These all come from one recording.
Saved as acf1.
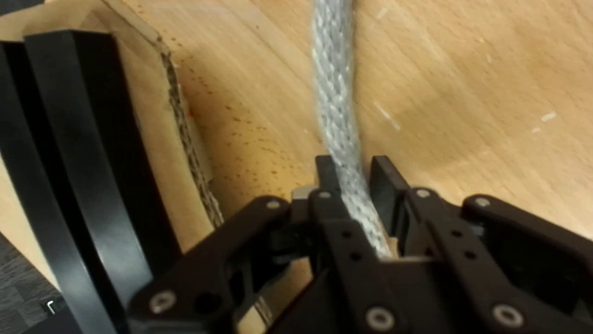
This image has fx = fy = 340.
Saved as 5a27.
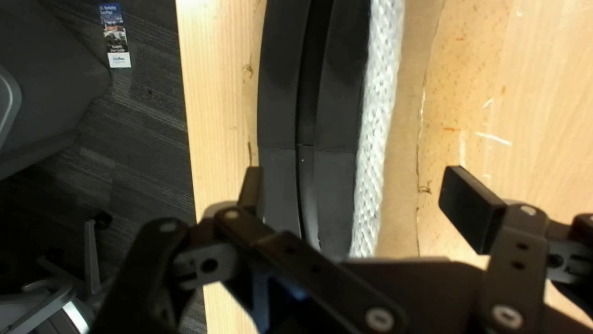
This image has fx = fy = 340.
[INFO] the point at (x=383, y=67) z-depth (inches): 6.8
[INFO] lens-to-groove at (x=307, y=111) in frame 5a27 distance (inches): 7.5
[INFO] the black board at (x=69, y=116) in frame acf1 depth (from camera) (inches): 5.1
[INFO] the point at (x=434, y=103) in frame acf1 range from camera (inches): 6.0
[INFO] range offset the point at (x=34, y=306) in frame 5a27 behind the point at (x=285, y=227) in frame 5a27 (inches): 34.0
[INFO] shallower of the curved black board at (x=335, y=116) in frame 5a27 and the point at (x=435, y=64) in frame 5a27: curved black board at (x=335, y=116) in frame 5a27
